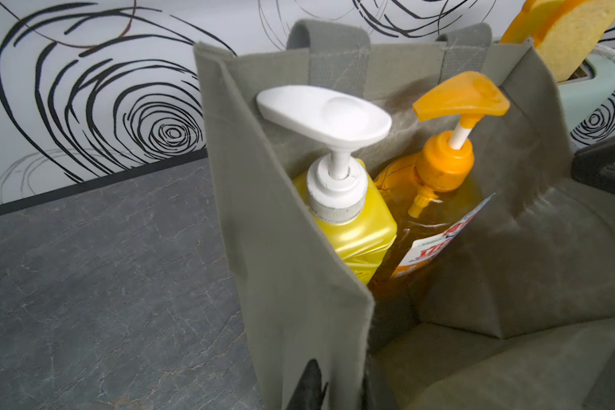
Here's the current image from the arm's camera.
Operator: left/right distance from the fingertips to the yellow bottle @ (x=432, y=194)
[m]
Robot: Should be 0.066m to the right.
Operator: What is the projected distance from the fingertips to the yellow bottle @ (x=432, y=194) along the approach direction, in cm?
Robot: Around 11.2cm to go.
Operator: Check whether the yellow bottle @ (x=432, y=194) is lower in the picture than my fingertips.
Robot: No.
